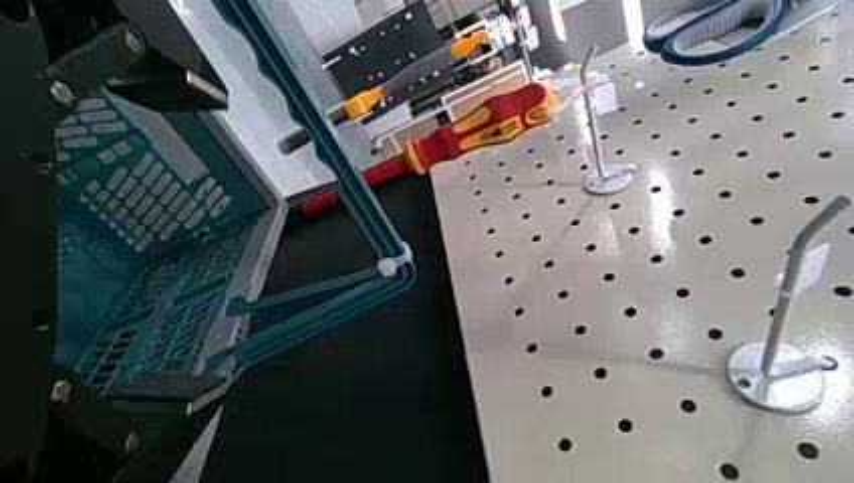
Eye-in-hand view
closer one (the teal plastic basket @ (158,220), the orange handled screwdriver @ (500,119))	The orange handled screwdriver
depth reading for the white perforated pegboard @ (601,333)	23 centimetres
